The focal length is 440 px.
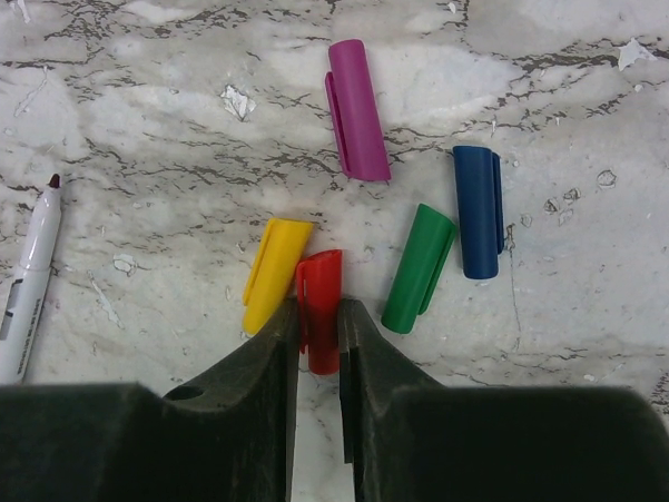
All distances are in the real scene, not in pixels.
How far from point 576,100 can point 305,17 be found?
0.088 meters

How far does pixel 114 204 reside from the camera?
0.150 metres

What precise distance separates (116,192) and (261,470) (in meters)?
0.119

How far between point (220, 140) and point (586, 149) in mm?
117

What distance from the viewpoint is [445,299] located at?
0.488 ft

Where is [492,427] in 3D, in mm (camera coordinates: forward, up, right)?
(33, -13, 12)

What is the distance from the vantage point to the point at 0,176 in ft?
0.497

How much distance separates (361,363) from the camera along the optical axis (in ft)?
0.291

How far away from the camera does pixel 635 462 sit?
1.22 inches

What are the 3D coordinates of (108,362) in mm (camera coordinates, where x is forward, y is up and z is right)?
(162, -41, -84)

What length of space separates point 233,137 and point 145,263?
54 millimetres

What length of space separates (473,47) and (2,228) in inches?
6.71

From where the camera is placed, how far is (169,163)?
0.146 meters

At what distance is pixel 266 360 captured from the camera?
0.091 m

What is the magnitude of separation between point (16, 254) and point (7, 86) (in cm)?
5.7

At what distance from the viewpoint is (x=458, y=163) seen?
0.436ft

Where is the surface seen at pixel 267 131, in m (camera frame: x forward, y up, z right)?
(0.142, 0.038, -0.022)

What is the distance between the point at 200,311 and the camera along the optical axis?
6.13 inches
